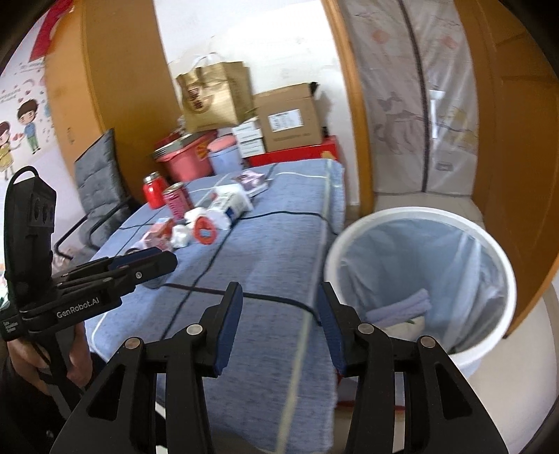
Which of these two is further from the camera: the grey chair at (100, 182), the white bin at (412, 212)?
(A) the white bin
(B) the grey chair
-> (B)
Between the spot at pixel (383, 207) and the spot at pixel (322, 260), which is at greater depth?
(A) the spot at pixel (322, 260)
(B) the spot at pixel (383, 207)
-> (B)
Work out whether the spot at pixel (202, 218) or the spot at pixel (390, 134) is the more distant one.
(A) the spot at pixel (390, 134)
(B) the spot at pixel (202, 218)
-> (A)
how far apart the white bin at (412, 212) and the grey chair at (100, 182)
(A) 0.445 m
(B) 0.654 m
(C) 1.411 m
(D) 0.961 m
-> (D)
